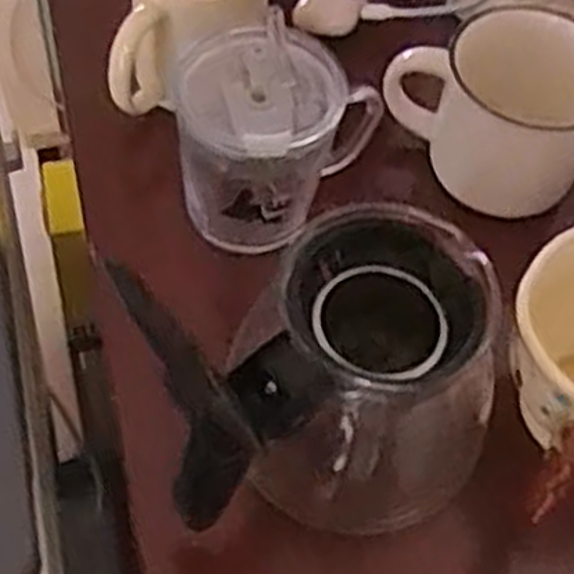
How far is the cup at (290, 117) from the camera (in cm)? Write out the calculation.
Endpoints: (332, 54), (194, 228)
Real size ≈ 11.8 cm
Size in the image = √((332 − 194)² + (228 − 54)²) = 222 px
Focal length ≈ 1010 px
Distance = focal length × real size / size in the image = 1010 × 11.8 / 222 = 53.7 cm
